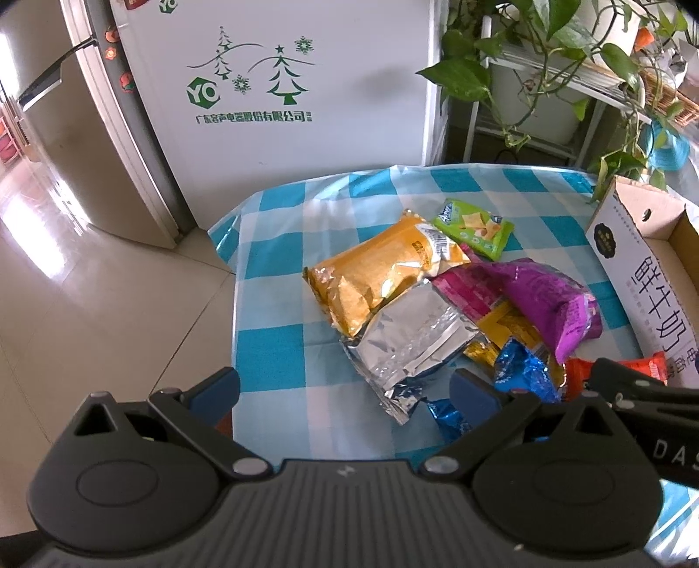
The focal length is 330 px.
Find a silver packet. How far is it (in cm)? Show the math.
Location: (420, 330)
Opposite edges: (370, 385), (448, 301)
Span in the image = √((448 − 370)² + (385 − 301)²) = 115 px
Physical span ≈ 7.7 cm
Depth = focal length × physical span ÷ span in the image = 330 × 7.7 ÷ 115 = 22.1 cm
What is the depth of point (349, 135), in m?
0.395
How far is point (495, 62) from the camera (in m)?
0.276
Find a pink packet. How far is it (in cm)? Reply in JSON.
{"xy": [564, 310], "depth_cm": 18.9}
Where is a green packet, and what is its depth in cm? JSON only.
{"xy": [464, 221], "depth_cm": 30.6}
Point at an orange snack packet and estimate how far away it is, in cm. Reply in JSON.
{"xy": [350, 285], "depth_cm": 22.6}
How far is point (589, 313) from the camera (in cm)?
20.3
